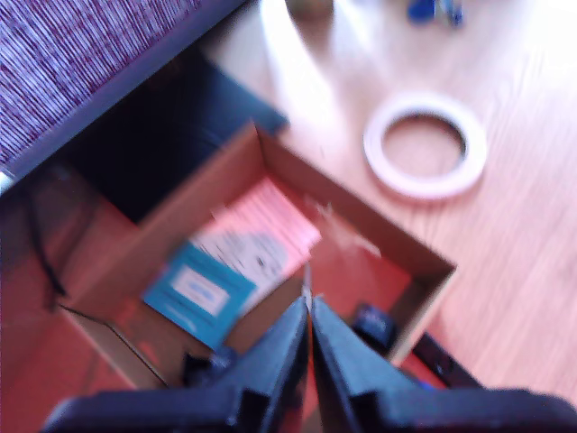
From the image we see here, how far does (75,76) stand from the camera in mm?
259

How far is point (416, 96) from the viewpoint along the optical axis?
1.377ft

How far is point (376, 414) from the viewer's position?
0.06m

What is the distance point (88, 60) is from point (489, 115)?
14.38 inches

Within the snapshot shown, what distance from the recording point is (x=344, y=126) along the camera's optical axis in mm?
421

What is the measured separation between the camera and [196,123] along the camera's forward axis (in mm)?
419

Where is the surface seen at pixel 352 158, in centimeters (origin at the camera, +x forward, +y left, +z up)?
(40.5, -5.4, 6.6)

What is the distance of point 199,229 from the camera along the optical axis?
0.37 metres

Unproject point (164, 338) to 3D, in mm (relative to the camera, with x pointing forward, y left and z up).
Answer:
(339, 111, -95)

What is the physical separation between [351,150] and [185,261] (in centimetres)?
19.3

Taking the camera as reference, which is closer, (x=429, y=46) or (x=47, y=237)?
(x=47, y=237)

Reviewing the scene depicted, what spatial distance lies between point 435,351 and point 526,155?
0.22m

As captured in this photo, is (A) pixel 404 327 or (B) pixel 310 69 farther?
(B) pixel 310 69

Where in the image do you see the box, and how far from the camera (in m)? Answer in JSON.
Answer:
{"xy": [353, 206], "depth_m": 0.332}

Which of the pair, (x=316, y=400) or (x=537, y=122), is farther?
(x=537, y=122)

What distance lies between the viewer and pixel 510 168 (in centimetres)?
39.3

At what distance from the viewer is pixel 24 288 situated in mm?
365

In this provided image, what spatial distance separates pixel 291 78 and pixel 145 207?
8.28 inches

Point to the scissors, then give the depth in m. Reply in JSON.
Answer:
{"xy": [306, 275], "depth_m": 0.356}
